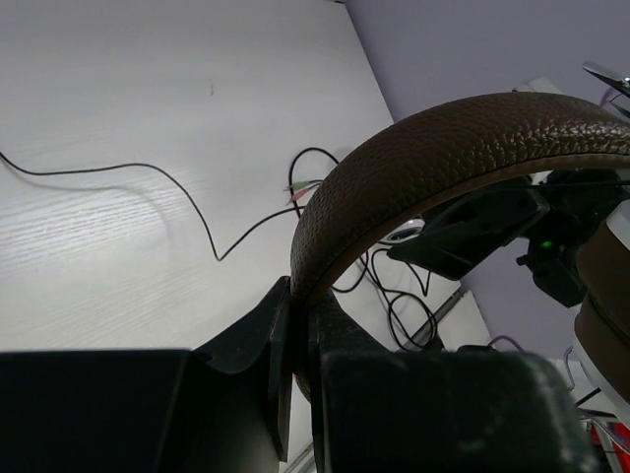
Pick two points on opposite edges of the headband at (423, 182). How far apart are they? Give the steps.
Physical span ≈ 8.7 cm
Endpoints: (294, 239), (598, 107)
Span in the image = √((598 - 294)² + (239 - 107)²) = 331 px
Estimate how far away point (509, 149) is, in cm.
8.8
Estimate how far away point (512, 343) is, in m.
0.89
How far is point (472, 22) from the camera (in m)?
0.73
